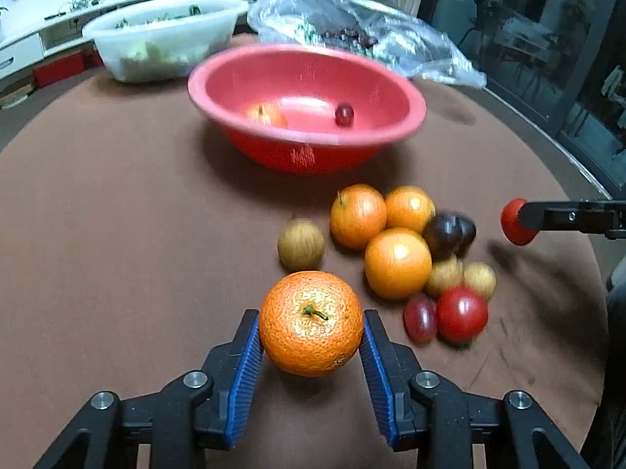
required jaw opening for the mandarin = 1.4 inches
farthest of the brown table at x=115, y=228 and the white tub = the white tub
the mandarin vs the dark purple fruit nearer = the mandarin
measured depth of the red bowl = 7.4 inches
